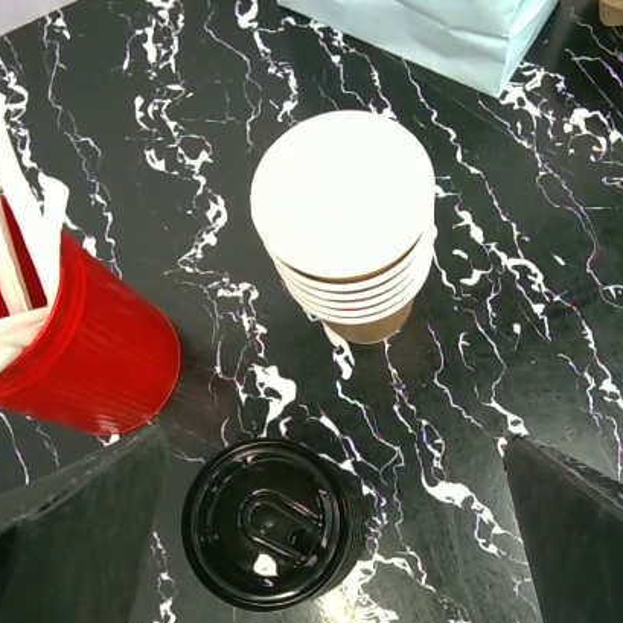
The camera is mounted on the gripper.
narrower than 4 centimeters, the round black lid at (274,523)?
no

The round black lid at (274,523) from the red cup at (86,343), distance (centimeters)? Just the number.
14.0

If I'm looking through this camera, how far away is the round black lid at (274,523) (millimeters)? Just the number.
327

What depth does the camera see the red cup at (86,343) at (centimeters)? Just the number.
31.5

